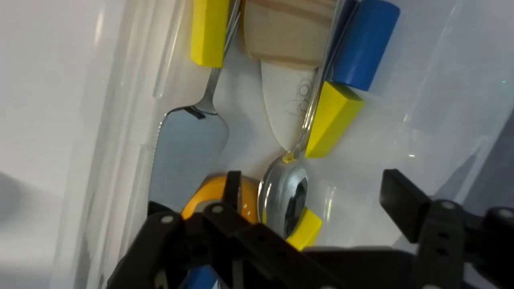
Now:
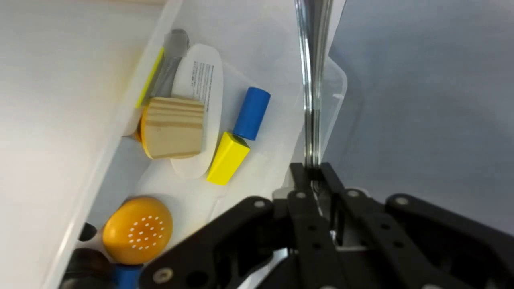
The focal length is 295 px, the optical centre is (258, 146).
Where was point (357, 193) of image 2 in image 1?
on the gripper
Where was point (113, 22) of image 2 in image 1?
out of view
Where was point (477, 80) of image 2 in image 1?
out of view
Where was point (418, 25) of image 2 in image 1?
out of view
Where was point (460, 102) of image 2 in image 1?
out of view
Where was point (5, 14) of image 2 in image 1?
out of view
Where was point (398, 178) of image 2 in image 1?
out of view
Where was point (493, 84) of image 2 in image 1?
out of view
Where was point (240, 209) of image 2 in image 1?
on the gripper
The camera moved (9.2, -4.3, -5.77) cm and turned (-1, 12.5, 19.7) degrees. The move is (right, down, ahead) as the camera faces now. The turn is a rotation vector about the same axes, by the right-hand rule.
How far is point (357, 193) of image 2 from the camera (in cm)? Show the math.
Same point in image 1: it moves with the camera, so can't triangulate
Depth ≈ 12.8 cm
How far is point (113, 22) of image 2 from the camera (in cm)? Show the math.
Same point in image 1: out of view, so can't triangulate
Depth ≈ 28.0 cm
